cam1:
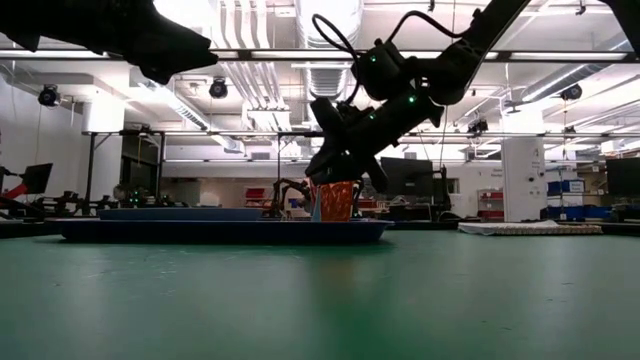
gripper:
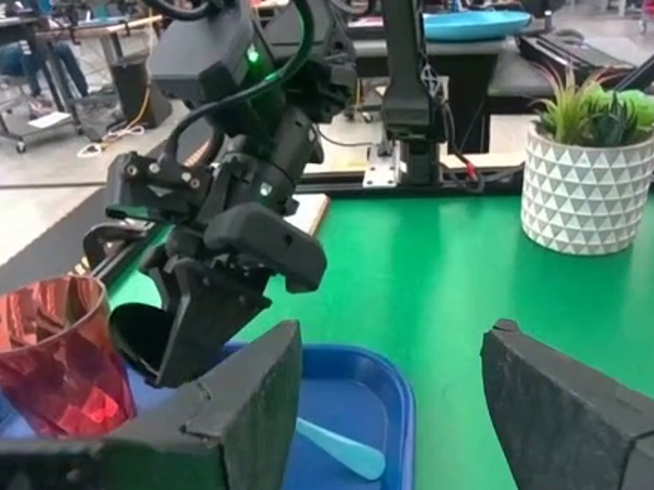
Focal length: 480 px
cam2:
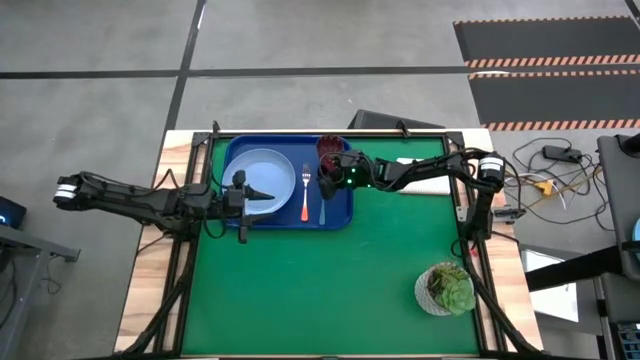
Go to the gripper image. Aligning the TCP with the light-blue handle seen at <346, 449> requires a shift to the left.
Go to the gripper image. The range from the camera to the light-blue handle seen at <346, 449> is 35.1 cm.
